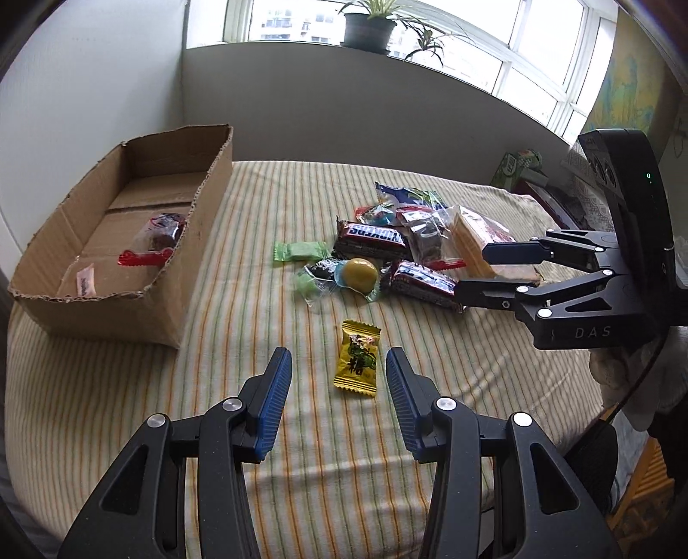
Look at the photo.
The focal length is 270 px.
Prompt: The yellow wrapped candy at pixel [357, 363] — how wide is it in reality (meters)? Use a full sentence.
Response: To fit around the yellow wrapped candy at pixel [357, 363], the fingers should spread 0.025m.

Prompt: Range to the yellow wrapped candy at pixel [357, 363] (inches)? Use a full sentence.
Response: In this image, the depth of the yellow wrapped candy at pixel [357, 363] is roughly 6.3in.

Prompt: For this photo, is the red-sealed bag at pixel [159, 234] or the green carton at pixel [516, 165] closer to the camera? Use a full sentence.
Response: In the comparison between the red-sealed bag at pixel [159, 234] and the green carton at pixel [516, 165], the closer to the camera is the red-sealed bag.

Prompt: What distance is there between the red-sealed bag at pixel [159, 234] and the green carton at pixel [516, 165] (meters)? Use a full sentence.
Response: The red-sealed bag at pixel [159, 234] and the green carton at pixel [516, 165] are 1.054m apart.

